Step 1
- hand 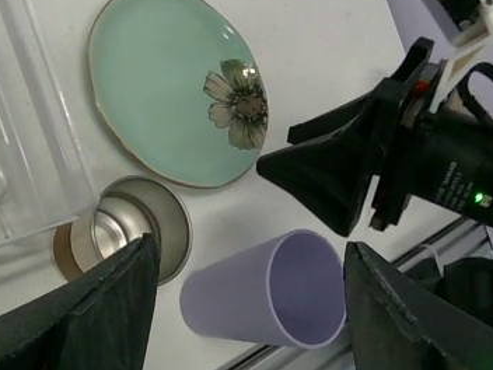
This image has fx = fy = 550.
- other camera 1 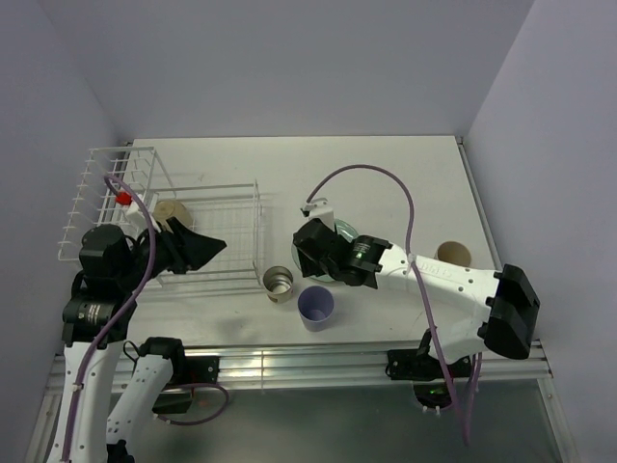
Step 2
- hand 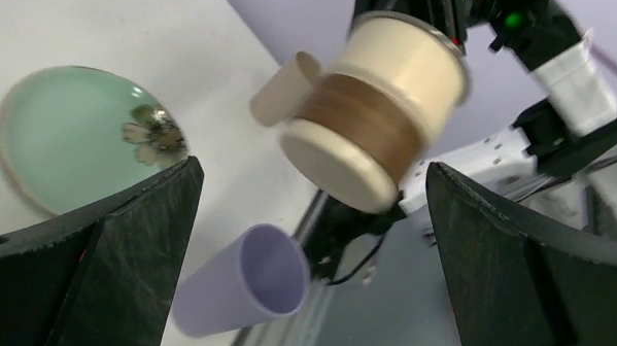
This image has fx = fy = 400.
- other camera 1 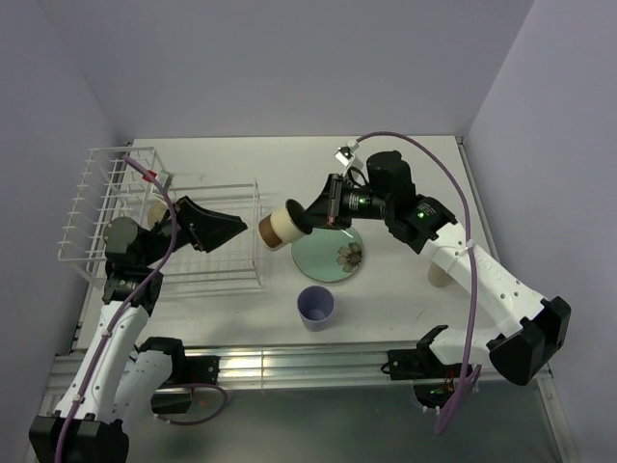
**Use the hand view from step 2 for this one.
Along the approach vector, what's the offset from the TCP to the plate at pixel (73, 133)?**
Close to 6.8 inches.

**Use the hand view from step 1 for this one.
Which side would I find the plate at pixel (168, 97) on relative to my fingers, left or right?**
Hmm, left.

